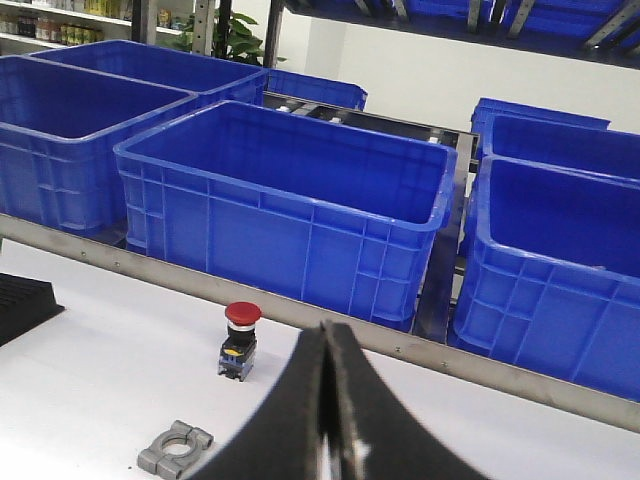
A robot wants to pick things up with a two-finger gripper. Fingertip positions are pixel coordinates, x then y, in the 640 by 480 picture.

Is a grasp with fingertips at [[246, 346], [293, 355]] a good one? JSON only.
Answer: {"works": false, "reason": "finger_hits_object"}

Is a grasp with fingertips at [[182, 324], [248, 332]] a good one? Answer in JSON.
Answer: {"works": false, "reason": "finger_hits_object"}

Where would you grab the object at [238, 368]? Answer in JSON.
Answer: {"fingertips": [[212, 333], [267, 338]]}

